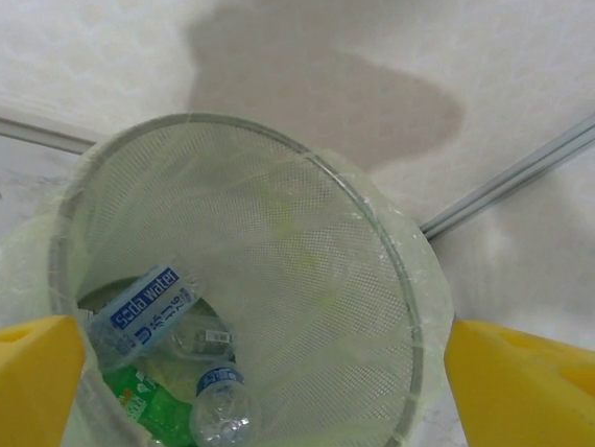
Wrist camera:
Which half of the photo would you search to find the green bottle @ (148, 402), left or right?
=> left
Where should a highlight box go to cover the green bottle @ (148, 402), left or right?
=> left
